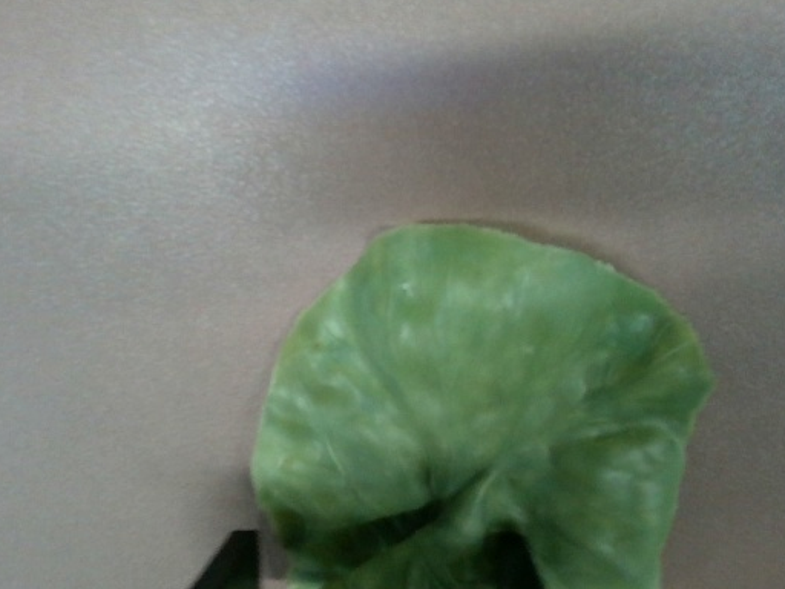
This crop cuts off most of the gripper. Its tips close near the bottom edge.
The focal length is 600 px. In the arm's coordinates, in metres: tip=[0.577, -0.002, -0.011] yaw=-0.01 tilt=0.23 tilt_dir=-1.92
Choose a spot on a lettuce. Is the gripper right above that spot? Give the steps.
Lettuce: pixel (480, 454)
Where the gripper would land: (376, 578)
Offset right in the image ~ 0.029 m
Offset up in the image ~ 0.045 m
Image right, in the arm's axes = (cos(yaw), sin(yaw)) = (cos(-0.01), sin(-0.01)) = (1.000, -0.010)
Image up, in the arm's axes = (-sin(yaw), cos(yaw)) = (0.010, 1.000)
Move = offset right * image right + offset up * image up = 0.029 * (1.000, -0.010) + 0.045 * (0.010, 1.000) = (0.029, 0.045) m
Target = tip + move = (0.577, -0.002) + (0.029, 0.045) = (0.606, 0.043) m
Distance to move = sqrt(0.029**2 + 0.045**2) = 0.054 m
Lined up (within 0.02 m)? 0.054 >= 0.02, so no
